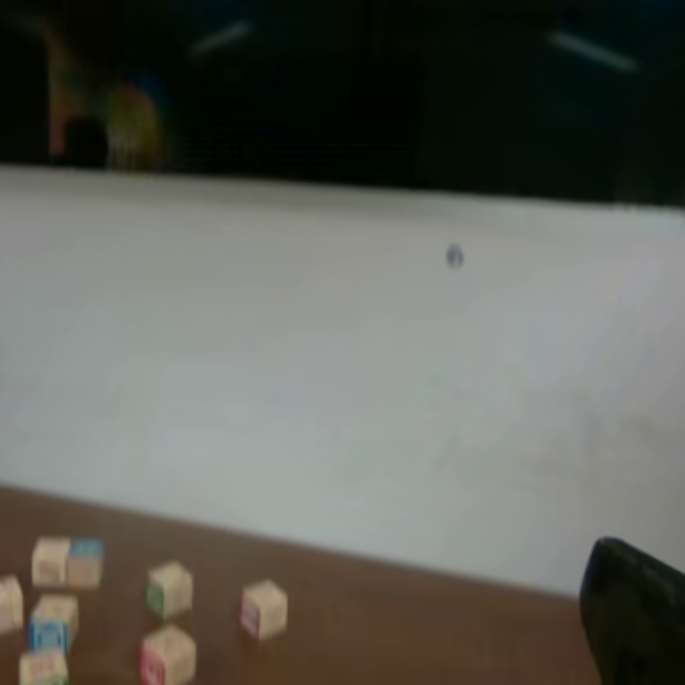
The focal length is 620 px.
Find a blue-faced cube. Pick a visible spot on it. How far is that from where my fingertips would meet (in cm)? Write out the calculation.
Where the fingertips would meet: pixel (280, 567), depth ≈ 9.5 cm
Blue-faced cube: pixel (56, 611), depth ≈ 49.2 cm
Forward = object depth - fingertip depth = 49.2 - 9.5 = 39.7 cm
Right of the fingertips ≈ -18.1 cm
Down from the fingertips ≈ 18.3 cm
Straight-line distance = √(forward² + right² + down²) = √(39.7² + (-18.1)² + 18.3²) = 47.3 cm
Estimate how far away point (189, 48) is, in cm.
67.3
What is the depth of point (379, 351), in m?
0.643
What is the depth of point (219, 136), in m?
0.679
